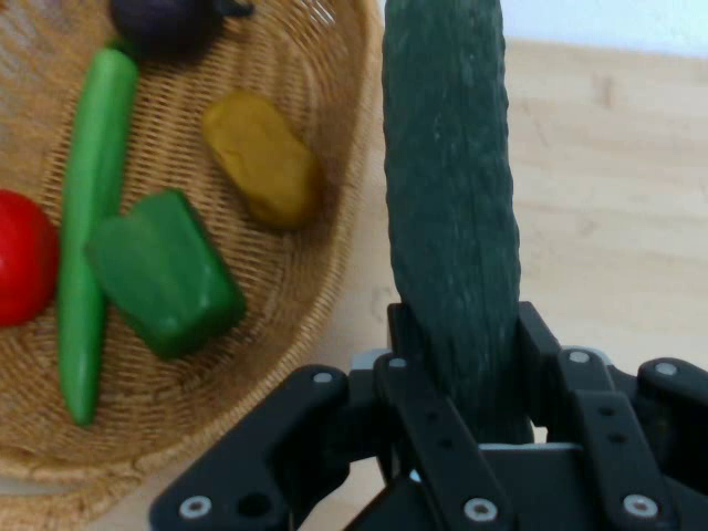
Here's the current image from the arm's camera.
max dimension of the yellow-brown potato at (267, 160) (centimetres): 9.0
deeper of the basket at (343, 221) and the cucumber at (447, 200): basket
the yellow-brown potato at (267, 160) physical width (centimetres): 4.5
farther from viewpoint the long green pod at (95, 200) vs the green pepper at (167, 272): long green pod
